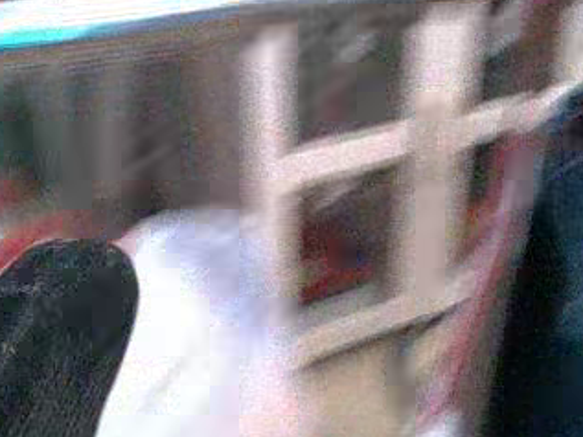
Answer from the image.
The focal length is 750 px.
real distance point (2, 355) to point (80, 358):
1.6 centimeters
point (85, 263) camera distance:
9.0 centimeters
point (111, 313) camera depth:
9.5 centimeters
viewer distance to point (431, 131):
112.9 centimeters
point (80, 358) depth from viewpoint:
8.4 centimeters
